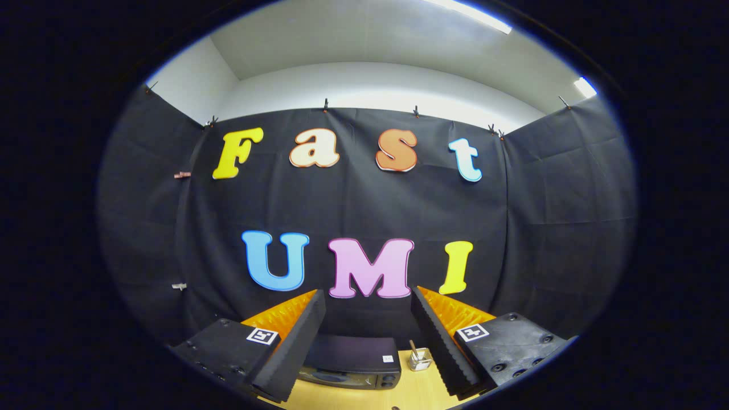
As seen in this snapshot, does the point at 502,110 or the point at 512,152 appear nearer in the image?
the point at 512,152

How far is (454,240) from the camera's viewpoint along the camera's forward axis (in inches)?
29.48

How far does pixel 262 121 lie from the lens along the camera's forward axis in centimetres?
71.0

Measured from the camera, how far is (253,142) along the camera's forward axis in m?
0.692

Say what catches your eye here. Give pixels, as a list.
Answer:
- small glass jar (421, 359)
- wooden table (409, 392)
- black toaster oven (351, 362)

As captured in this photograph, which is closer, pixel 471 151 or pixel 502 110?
pixel 471 151

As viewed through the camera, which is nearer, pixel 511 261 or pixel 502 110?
pixel 511 261

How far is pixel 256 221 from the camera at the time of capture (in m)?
0.676

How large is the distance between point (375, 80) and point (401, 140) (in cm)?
86.6

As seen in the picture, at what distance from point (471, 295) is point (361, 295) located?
0.562m

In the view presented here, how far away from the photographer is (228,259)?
25.33 inches

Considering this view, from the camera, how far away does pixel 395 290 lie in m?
0.711

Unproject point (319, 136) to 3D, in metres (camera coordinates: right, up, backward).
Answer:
(-0.223, 0.359, -0.733)

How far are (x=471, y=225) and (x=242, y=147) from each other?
116.6 cm

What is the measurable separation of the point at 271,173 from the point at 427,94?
128.3 centimetres

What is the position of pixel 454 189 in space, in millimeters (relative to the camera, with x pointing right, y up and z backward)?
(383, 93, -768)

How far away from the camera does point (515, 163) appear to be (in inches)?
28.98

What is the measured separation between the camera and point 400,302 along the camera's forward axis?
2.323 feet
